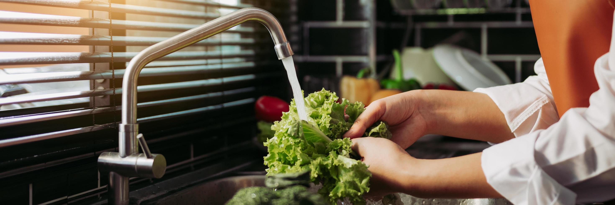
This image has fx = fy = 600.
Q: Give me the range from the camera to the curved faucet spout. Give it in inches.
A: 29.3in
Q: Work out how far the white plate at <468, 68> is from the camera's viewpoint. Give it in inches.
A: 60.0in
